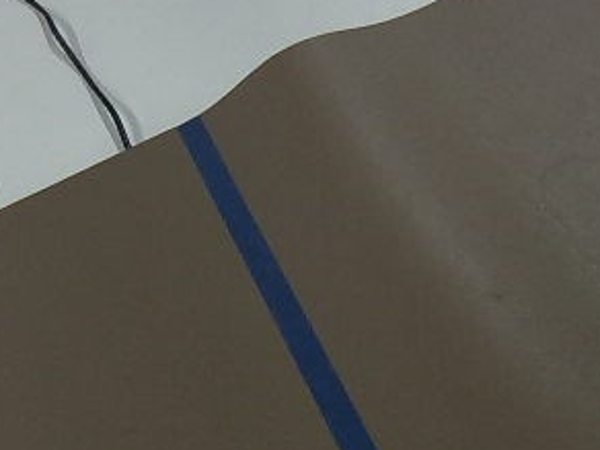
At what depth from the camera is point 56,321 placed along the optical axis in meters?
0.338

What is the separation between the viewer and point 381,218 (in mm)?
333

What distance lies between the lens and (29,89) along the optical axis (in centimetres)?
56.9

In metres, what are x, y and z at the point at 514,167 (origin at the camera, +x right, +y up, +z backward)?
(0.075, 0.020, -0.333)

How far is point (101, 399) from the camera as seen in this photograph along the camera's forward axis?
12.43 inches

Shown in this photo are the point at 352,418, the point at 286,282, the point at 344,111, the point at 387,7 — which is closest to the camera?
the point at 352,418

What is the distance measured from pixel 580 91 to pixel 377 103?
0.074m

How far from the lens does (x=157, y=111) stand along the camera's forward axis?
53.7 centimetres

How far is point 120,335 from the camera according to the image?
329 millimetres

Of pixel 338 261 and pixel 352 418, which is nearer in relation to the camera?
pixel 352 418

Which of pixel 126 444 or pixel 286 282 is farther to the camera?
pixel 286 282

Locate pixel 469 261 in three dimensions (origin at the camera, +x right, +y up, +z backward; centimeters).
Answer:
(5.6, -1.2, -31.5)

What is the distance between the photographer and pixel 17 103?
1.850 feet

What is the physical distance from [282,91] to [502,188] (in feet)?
0.315

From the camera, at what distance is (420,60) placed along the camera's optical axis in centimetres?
37.1

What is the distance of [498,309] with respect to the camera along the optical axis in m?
0.303

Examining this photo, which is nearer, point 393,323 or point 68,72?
point 393,323

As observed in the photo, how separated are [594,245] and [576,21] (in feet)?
0.335

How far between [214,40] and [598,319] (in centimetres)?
33.2

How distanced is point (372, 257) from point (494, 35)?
108 mm

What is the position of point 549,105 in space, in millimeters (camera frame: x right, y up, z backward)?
(90, 43, -345)

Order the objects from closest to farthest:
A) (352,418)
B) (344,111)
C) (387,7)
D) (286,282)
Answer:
(352,418) → (286,282) → (344,111) → (387,7)

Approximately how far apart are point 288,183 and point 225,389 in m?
0.082
